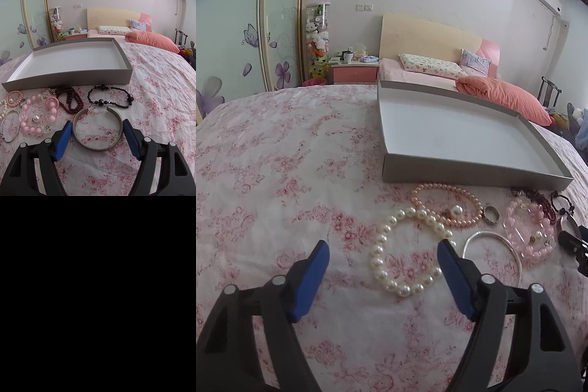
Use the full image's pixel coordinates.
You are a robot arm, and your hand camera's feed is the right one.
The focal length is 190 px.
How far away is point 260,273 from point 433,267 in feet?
0.445

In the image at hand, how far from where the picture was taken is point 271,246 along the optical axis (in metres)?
0.121

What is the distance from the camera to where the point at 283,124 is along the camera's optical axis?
0.221m

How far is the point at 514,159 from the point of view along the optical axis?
24.4cm

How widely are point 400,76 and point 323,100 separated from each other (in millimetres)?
1292

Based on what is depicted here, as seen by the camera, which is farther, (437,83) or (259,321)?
(437,83)

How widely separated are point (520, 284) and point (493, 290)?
0.352 feet

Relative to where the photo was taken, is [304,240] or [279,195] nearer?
[304,240]

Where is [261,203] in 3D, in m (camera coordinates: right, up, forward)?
(-0.122, -0.007, 0.142)

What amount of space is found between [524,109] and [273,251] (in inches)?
57.93

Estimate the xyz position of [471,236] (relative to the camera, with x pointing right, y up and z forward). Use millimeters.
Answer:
(71, -36, 151)

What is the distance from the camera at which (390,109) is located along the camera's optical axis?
0.269m

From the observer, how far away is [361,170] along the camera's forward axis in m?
0.184

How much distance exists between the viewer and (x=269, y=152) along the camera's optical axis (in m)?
0.184

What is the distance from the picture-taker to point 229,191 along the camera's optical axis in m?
0.143

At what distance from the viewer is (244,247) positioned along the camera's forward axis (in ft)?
0.374

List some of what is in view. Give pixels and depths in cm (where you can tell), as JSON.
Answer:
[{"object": "nightstand", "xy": [355, 73], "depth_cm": 150.5}, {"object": "thin silver bangle", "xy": [510, 246]}, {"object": "shallow grey box", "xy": [475, 173], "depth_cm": 17.4}, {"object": "pink bead bracelet", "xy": [535, 250]}, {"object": "ring", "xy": [491, 215]}, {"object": "white pearl bracelet", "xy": [382, 272]}]

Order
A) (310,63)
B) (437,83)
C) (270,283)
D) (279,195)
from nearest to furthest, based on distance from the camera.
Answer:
(270,283), (279,195), (437,83), (310,63)
